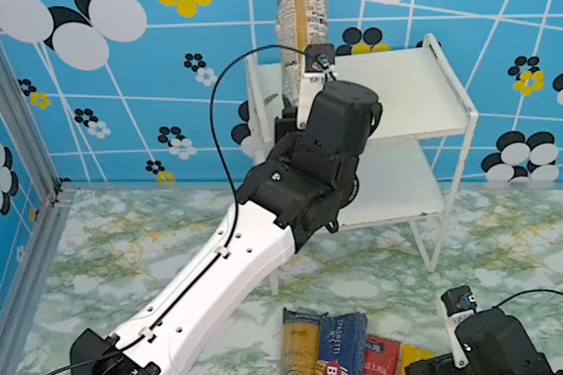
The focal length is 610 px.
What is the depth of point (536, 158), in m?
1.216
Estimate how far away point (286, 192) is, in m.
0.572
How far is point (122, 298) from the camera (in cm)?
106.3
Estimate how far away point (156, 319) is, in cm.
51.2
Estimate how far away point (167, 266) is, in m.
1.108
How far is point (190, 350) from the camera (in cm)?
52.0
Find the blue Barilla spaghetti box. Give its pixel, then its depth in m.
(342, 341), 0.951 m
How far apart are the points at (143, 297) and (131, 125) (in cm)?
33.4
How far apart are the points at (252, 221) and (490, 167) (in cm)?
81.7
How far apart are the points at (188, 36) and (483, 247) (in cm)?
64.5
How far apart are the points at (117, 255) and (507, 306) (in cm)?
70.5
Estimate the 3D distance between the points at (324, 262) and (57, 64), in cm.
57.8
